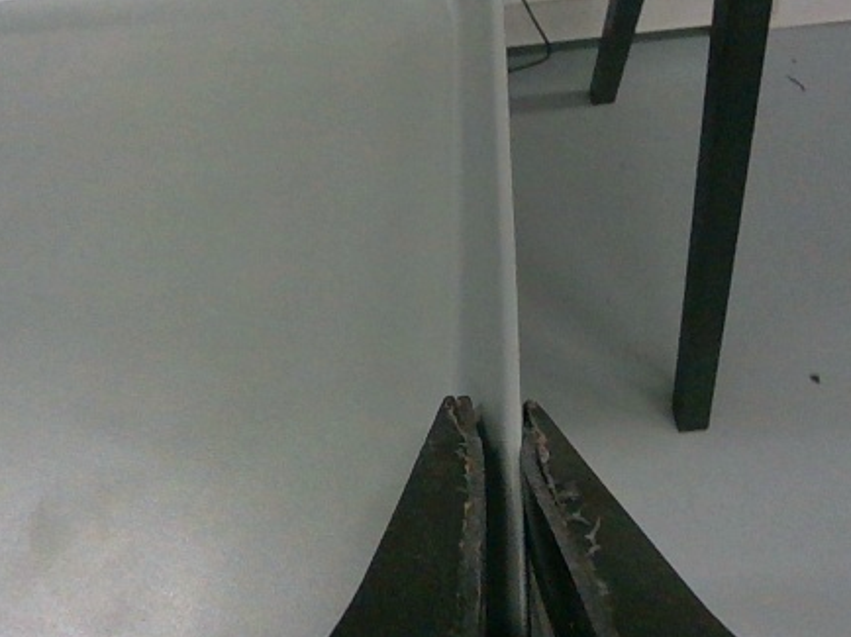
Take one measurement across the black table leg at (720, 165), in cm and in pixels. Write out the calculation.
Real size ≈ 4.0 cm
Edge pixels: (698, 162), (745, 169)
Size in pixels = √((745 − 698)² + (169 − 162)²) = 48 px
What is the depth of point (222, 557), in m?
0.102
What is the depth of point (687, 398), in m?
0.902
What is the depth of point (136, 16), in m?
0.171
